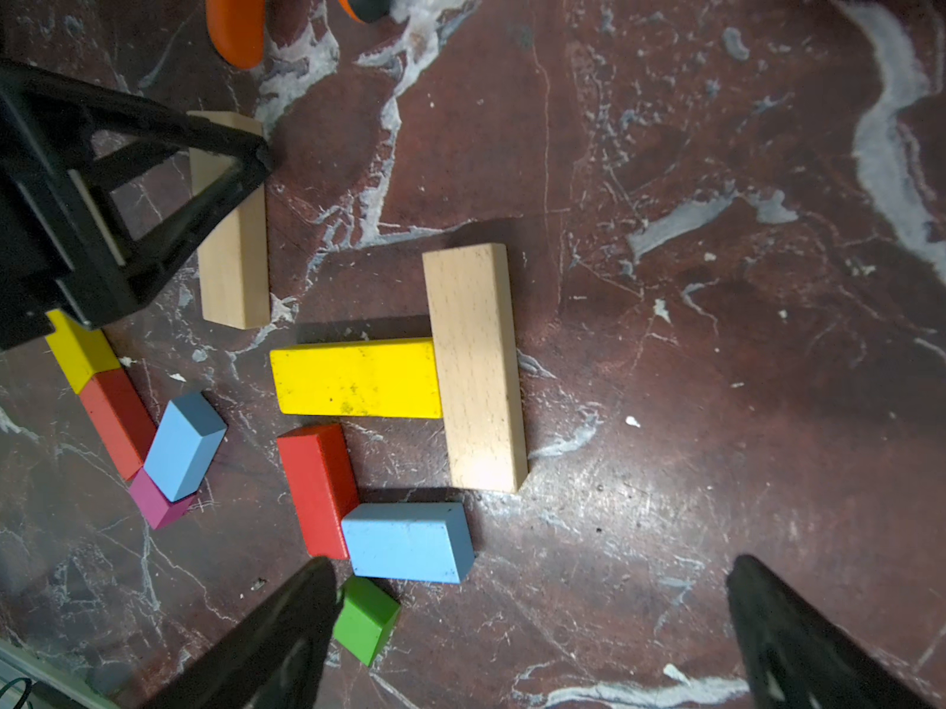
[INFO] the yellow bar seen at column 344, row 377 offset from gripper (L/R): Left: 8 cm.
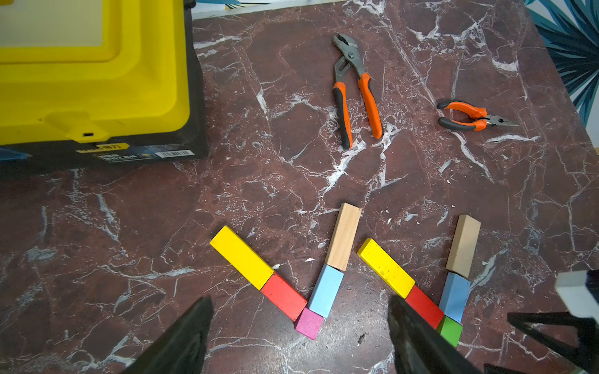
[INFO] the yellow bar seen at column 371, row 252 offset from gripper (L/R): Right: 11 cm.
